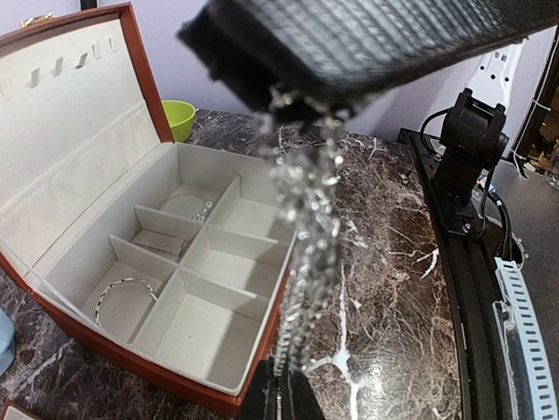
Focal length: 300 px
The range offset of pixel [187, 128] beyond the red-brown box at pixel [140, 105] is 0.120 m.
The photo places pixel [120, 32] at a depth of 0.244 m.
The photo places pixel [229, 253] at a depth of 0.289 m.
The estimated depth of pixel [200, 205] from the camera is 0.335 m.
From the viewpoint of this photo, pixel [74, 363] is 0.185 m away.
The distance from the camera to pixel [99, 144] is 0.246 m.
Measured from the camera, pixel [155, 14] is 0.512 m away.
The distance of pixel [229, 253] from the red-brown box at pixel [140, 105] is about 0.187 m.
